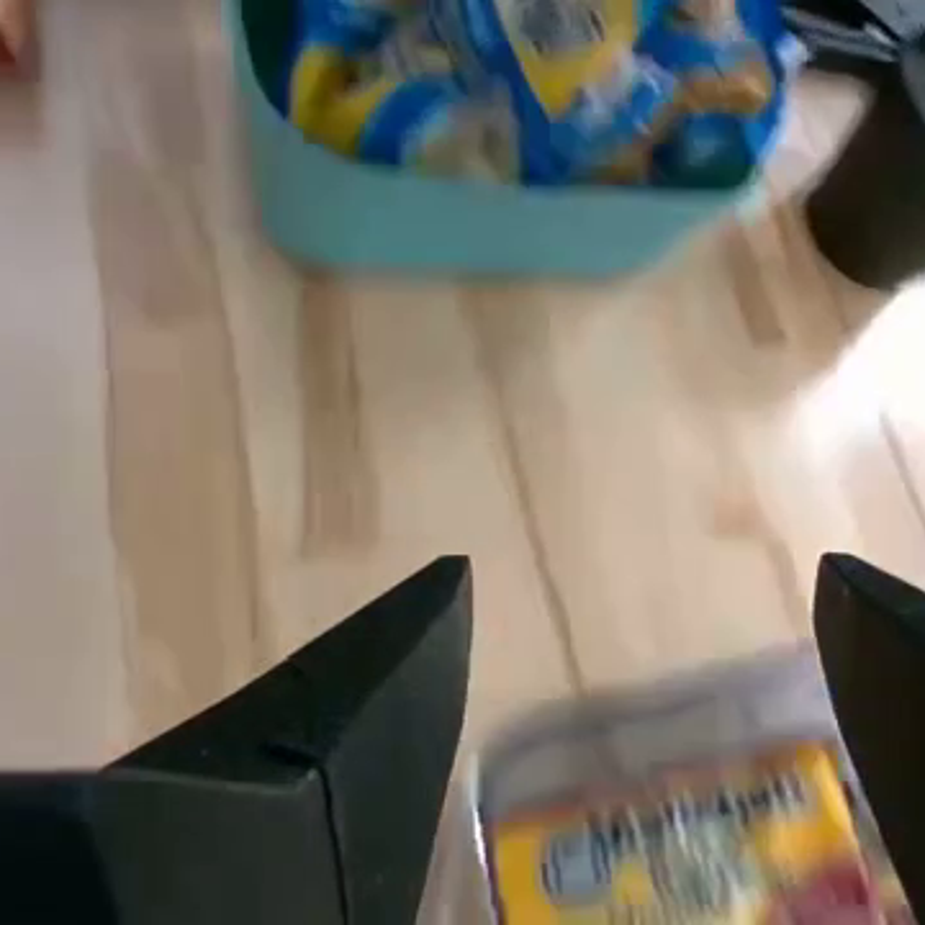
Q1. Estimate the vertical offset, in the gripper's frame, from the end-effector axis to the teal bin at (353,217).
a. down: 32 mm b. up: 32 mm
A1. b.

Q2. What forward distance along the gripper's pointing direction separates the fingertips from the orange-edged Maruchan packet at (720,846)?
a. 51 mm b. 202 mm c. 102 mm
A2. c.

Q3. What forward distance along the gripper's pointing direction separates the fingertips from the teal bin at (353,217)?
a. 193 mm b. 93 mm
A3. a.

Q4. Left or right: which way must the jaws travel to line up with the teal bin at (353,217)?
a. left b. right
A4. a.

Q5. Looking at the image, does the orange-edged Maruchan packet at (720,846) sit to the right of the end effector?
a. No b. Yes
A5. b.

